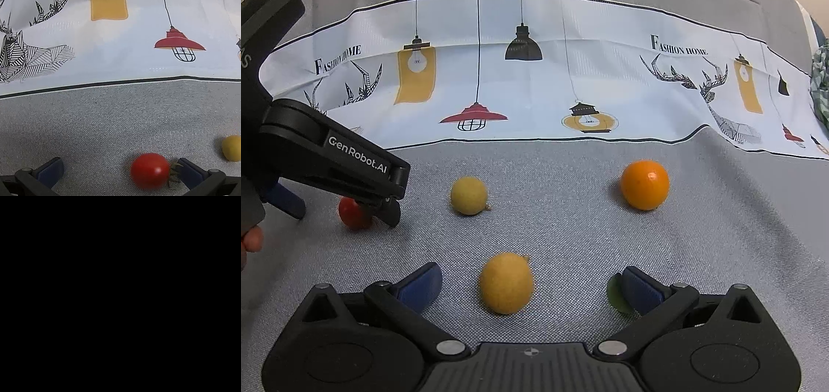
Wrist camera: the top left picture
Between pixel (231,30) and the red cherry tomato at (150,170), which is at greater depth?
Pixel (231,30)

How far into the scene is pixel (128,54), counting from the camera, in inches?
Around 8.7 inches

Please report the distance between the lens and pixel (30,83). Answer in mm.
Around 196 millimeters

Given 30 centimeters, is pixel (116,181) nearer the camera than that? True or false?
True

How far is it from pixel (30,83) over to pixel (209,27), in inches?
Around 11.7 inches

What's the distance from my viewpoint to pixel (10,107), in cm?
Around 17.7 centimeters

